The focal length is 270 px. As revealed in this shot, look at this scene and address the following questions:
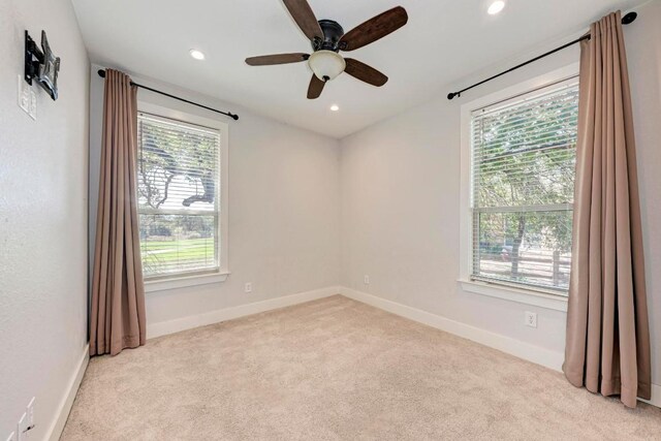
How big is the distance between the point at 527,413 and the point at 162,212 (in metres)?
3.48

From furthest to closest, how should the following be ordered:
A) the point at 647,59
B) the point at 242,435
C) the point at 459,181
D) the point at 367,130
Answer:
the point at 367,130, the point at 459,181, the point at 647,59, the point at 242,435

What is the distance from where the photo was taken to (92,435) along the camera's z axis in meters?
1.52

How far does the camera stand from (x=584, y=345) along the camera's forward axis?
6.36 ft

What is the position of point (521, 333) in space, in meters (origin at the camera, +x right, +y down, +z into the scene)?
(1.68, 0.99, 2.41)

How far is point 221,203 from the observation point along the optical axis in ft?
10.8

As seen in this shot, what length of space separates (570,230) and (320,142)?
3.26m

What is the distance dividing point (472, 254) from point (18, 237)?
3246mm

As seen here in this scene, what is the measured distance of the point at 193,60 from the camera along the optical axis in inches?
97.3

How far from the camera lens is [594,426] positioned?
63.0 inches

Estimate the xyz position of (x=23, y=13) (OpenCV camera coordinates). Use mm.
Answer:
(-1329, -894, 1180)

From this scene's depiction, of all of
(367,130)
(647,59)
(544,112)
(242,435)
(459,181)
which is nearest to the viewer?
(242,435)

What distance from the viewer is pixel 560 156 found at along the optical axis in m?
2.23

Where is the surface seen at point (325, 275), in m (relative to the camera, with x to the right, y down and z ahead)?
(-0.07, 0.87, 4.34)

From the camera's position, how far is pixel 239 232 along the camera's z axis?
3451mm

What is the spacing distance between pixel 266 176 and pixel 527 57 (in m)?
3.00

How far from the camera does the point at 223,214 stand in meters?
3.30

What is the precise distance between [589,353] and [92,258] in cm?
406

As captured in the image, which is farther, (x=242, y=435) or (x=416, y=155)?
(x=416, y=155)

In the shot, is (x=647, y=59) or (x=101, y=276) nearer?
(x=647, y=59)

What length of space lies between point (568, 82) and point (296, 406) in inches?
124

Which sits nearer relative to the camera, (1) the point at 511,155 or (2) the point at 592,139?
(2) the point at 592,139

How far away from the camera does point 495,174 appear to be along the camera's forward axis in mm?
2643
